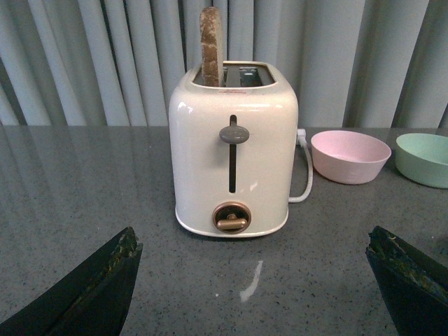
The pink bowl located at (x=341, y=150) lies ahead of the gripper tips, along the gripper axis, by 362 millimetres.
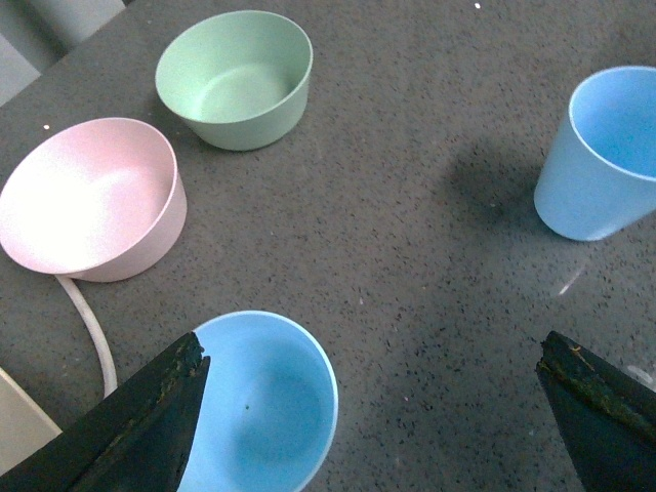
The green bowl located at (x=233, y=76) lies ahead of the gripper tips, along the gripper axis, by 310 millimetres.
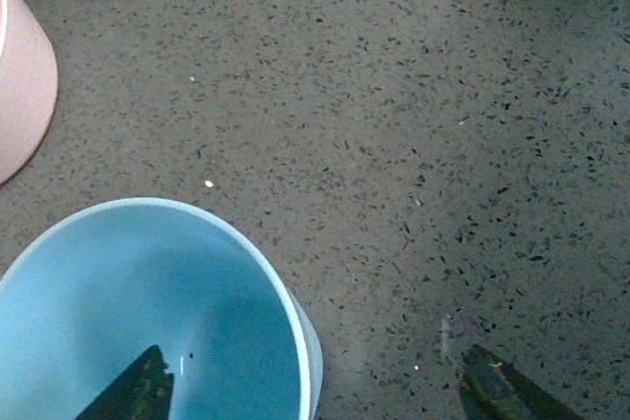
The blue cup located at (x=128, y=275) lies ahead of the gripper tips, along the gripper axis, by 40 millimetres.
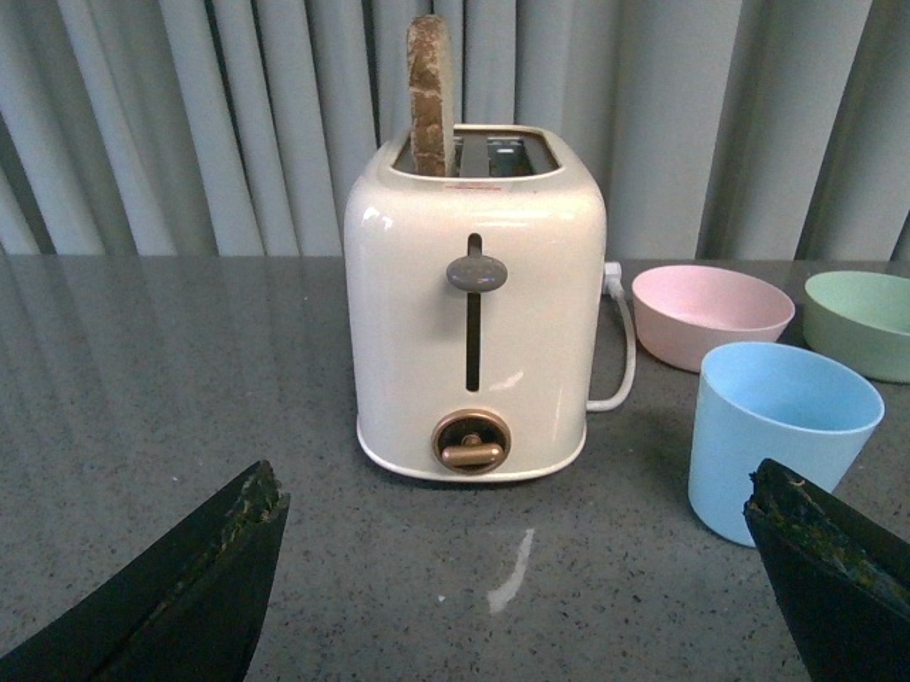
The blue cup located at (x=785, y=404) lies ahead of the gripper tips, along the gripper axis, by 166 millimetres.
